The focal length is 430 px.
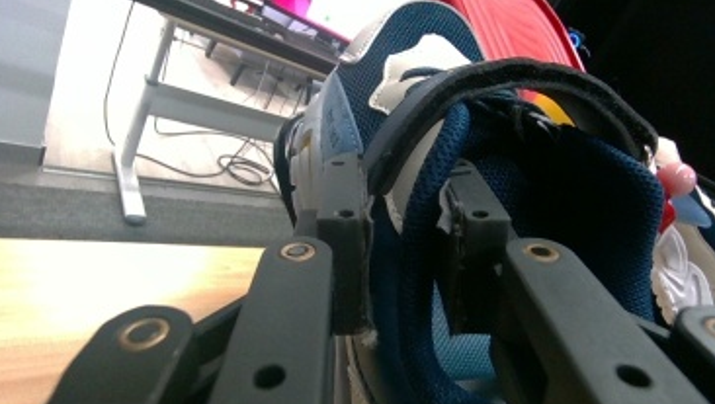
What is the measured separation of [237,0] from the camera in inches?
64.09

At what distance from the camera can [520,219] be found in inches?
5.54

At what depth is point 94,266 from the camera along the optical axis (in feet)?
1.431

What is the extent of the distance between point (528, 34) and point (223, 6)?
1.367 metres

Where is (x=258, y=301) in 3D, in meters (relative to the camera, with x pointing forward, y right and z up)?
(0.065, -0.015, -0.015)

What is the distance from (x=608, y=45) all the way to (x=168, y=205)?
1.704 metres

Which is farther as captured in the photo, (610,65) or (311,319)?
(610,65)

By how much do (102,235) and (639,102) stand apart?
1.770 metres

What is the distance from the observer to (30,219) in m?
1.307

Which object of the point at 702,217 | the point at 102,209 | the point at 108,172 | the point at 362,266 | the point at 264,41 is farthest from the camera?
the point at 108,172

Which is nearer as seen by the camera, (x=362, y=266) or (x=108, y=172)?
(x=362, y=266)

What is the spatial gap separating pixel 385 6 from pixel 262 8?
0.550 m

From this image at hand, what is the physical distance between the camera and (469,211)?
0.083 m

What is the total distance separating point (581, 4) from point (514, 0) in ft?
4.375

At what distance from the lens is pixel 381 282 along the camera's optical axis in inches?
3.72

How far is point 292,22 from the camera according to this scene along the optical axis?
1774 millimetres

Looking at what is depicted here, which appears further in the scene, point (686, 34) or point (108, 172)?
point (108, 172)

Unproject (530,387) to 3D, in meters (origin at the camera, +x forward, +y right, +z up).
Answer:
(0.070, 0.029, -0.031)

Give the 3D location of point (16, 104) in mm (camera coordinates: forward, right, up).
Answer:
(1383, -1100, 316)

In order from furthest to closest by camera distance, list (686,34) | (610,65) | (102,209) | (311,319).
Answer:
(102,209)
(610,65)
(686,34)
(311,319)

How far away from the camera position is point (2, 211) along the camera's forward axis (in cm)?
127.9

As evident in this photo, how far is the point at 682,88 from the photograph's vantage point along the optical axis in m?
1.207

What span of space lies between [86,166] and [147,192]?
0.234 metres
